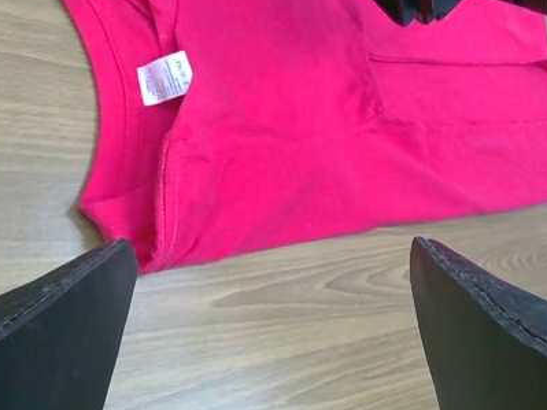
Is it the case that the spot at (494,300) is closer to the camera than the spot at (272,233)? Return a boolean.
True
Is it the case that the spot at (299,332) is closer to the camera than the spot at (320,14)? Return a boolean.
True
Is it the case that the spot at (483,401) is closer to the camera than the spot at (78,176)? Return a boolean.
True
